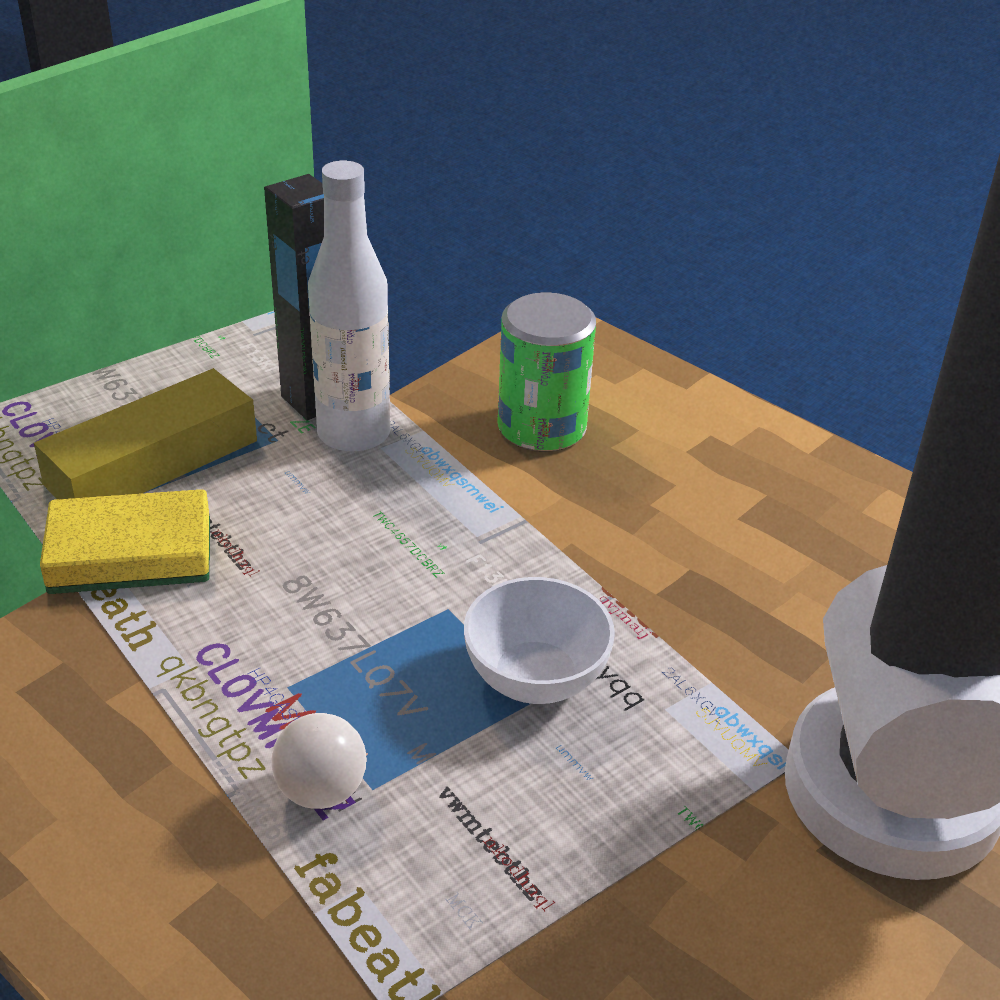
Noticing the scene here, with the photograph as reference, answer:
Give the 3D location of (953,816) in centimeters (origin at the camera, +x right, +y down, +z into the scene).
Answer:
(25.9, 18.1, 79.4)

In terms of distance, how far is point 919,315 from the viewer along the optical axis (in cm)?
247.2

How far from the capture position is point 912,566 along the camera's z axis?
72.4 cm

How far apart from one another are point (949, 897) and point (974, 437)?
0.306 m

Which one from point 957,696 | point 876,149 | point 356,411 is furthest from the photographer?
point 876,149

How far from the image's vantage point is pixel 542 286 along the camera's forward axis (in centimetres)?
250.7

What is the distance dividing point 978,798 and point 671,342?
165.4cm

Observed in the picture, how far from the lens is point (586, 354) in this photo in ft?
3.544

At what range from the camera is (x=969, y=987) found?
2.512 feet

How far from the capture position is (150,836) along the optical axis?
825 mm

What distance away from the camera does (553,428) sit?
110.8 cm

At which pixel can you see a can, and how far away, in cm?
(545, 371), 107.2 cm

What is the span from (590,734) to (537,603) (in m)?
0.103

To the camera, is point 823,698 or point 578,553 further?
point 578,553

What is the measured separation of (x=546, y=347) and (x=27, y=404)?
17.30 inches

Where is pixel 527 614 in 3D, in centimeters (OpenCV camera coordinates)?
(1.9, 7.9, 95.2)

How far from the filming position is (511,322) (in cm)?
107.2

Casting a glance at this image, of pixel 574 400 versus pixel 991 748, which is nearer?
pixel 991 748

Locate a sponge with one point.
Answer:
(126, 541)
